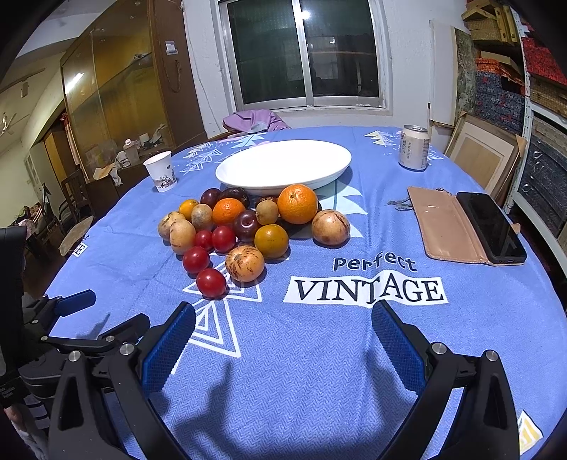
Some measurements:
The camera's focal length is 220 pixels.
**Find the distance between pixel column 207, row 220 and the fruits at pixel column 245, row 226.**
Around 0.063 m.

**Find the distance between pixel column 264, row 193 and the white dish at pixel column 283, row 166.**
Around 0.149 m.

**Find the distance between pixel column 459, row 293 and pixel column 283, row 206.**
Around 0.217 m.

**Find the distance between pixel column 372, row 142 and pixel column 389, row 107.**
Around 1.065 m.

**In this picture, how far from the camera is the fruits at pixel column 245, row 226?**
Around 0.252 m.

**How far off is pixel column 264, row 193 from whoever took this picture?**
Around 0.316 m.

